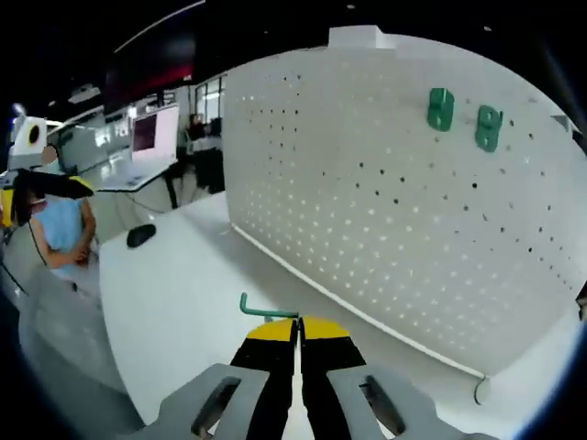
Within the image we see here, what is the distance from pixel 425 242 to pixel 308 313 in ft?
0.687

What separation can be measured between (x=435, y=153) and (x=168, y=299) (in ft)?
1.450

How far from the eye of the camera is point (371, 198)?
0.214 m

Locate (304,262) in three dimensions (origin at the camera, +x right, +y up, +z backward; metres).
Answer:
(0.014, -0.064, -0.344)

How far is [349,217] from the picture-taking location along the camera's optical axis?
0.806 feet

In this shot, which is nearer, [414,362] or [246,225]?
[414,362]

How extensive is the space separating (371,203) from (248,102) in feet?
0.878

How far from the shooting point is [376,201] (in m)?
0.211

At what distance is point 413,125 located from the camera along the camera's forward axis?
0.148m

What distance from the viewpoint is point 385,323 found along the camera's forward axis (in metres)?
0.265

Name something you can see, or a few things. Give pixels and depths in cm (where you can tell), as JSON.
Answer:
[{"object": "pegboard", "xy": [385, 220], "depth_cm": 21.2}, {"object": "green hook", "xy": [260, 313]}, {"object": "desk", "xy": [183, 275], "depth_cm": 33.4}]

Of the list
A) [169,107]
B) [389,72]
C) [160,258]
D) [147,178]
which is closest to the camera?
[389,72]

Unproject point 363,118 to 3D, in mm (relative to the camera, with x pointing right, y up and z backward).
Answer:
(73, 118, -180)

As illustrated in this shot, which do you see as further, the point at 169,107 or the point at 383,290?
the point at 169,107

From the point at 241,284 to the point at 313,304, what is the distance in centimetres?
13.4

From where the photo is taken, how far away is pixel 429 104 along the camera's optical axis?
12.5 centimetres

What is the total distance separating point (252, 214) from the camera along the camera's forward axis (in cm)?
40.1

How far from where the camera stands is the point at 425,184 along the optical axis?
16.4cm
